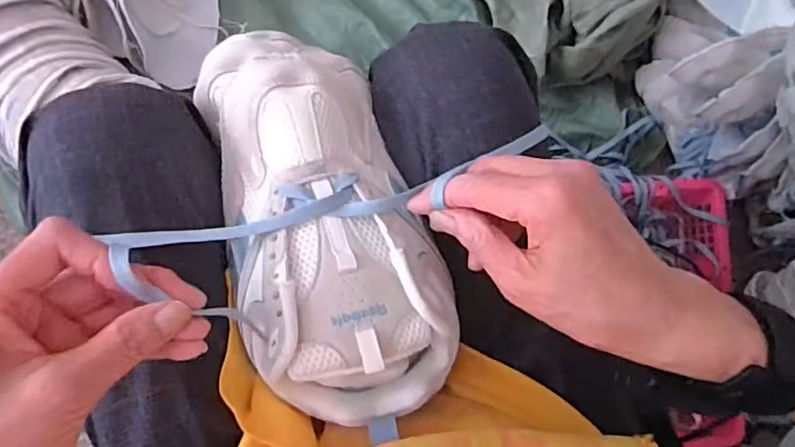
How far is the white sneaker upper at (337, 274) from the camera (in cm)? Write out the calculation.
Opposite edges: (282, 32), (360, 426)
True span ≈ 24.5 cm
Apparent span = √((360 - 282)² + (426 - 32)²) = 402 px
Focal length ≈ 570 px
Depth = focal length · true span / apparent span = 570 · 24.5 / 402 = 34.7 cm
